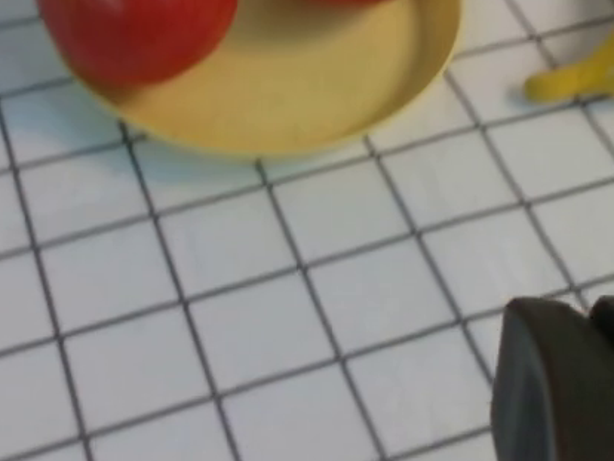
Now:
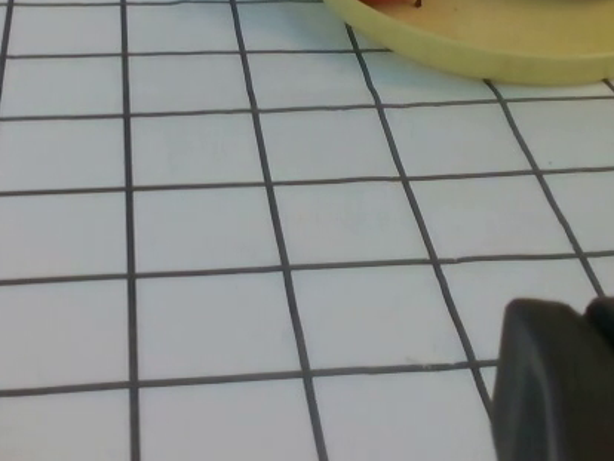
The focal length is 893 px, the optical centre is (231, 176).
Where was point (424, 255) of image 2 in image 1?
[206, 391]
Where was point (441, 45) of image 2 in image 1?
[201, 143]
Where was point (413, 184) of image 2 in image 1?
[192, 307]
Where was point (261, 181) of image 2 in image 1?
[51, 335]
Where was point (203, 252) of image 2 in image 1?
[7, 441]
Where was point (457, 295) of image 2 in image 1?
[236, 431]
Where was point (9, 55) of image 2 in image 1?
out of view
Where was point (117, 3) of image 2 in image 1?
out of view
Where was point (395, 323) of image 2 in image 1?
out of view
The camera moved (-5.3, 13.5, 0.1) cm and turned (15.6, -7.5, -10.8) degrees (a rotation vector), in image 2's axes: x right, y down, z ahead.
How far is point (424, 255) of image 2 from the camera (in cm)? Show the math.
Match in image 1: (206, 391)
Lens distortion: small
Without the rotation = (206, 391) rotated by (-15.6, 7.5, 10.8) degrees = (258, 675)
Shift in y = 675 - 255 = 420 px
Pixels from centre = 675 - 176 = 499 px
Depth = (focal length * move down - pixels from centre * move ahead) / shift = (893 * 13.5 - 499 * 0.1) / 420 = (12055.5 - 49.9) / 420 = 12005.6 / 420 = 28.6 cm
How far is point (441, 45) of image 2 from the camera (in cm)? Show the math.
Match in image 1: (201, 143)
Lens distortion: small
Without the rotation = (201, 143) rotated by (-15.6, 7.5, 10.8) degrees = (302, 395)
Shift in y = 395 - 45 = 350 px
Pixels from centre = 395 - 176 = 219 px
Depth = (focal length * move down - pixels from centre * move ahead) / shift = (893 * 13.5 - 219 * 0.1) / 350 = (12055.5 - 21.9) / 350 = 12033.6 / 350 = 34.4 cm
